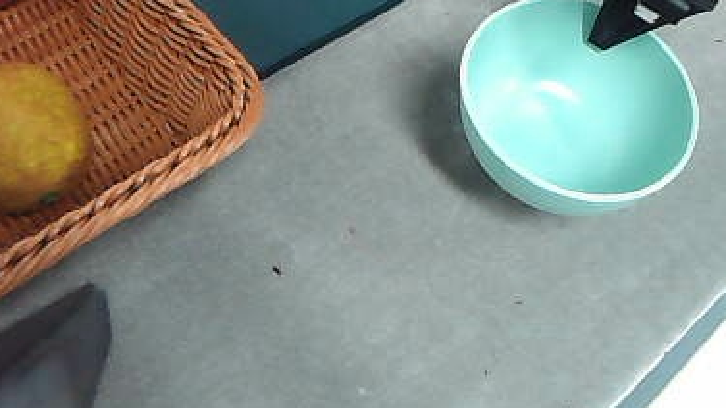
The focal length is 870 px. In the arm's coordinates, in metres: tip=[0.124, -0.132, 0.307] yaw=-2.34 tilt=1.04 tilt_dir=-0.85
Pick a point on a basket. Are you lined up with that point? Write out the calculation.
Basket: at (168, 81)
Spot straight below the gripper: below the image
Gap right in the image ≈ -0.106 m
Gap up in the image ≈ 0.232 m
Image right, in the arm's axes = (cos(yaw), sin(yaw)) = (cos(-2.34), sin(-2.34)) = (-0.696, -0.718)
Image up, in the arm's axes = (-sin(yaw), cos(yaw)) = (0.718, -0.696)
Move = gap right × image right + gap up × image up = -0.106 × (-0.696, -0.718) + 0.232 × (0.718, -0.696) = (0.240, -0.085) m
New position = tip + move = (0.124, -0.132) + (0.240, -0.085) = (0.364, -0.217) m
Length of the move = √(0.240² + (-0.085)²) = 0.255 m
Lined up (within 0.02 m)? 0.255 ≥ 0.02, so no
